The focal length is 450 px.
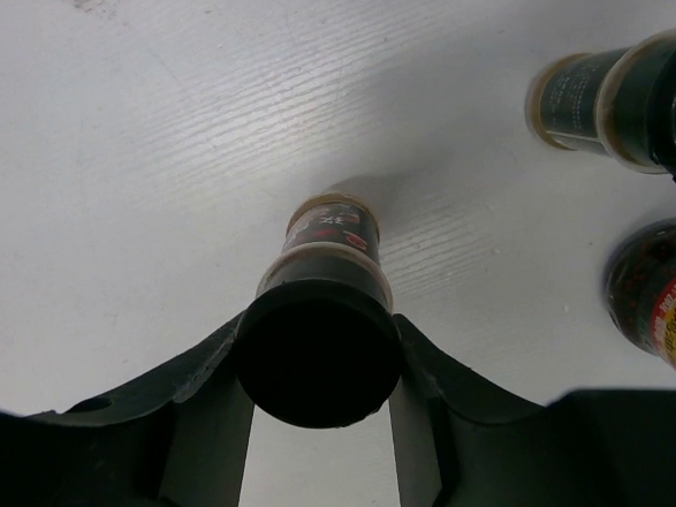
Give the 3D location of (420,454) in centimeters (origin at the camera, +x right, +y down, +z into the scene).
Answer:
(1.5, 3.6, 8.0)

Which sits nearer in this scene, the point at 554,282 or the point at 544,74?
the point at 544,74

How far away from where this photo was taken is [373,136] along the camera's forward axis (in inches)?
8.26

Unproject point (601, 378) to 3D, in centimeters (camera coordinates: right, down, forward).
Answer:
(14.4, 6.8, 24.0)

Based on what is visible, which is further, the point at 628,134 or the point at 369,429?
the point at 369,429

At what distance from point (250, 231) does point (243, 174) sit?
28mm

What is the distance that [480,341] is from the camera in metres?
0.24

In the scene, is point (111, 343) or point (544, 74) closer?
point (544, 74)

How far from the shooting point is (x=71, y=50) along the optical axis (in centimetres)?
20.8

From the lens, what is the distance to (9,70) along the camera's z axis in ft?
0.70

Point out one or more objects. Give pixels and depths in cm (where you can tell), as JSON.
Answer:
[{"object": "orange-labelled jar", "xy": [668, 302], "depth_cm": 17.8}, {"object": "black-capped jar", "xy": [333, 232]}, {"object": "dark-capped jar", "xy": [583, 100], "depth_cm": 14.7}, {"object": "table", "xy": [150, 158], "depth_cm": 22.2}]

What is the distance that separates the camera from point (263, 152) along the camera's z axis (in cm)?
21.6

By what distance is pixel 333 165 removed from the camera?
0.22m

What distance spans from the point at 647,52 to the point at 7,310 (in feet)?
1.04

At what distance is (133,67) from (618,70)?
0.20m

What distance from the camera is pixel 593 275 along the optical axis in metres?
0.22

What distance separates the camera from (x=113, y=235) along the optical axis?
0.775 ft

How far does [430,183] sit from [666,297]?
0.11 m
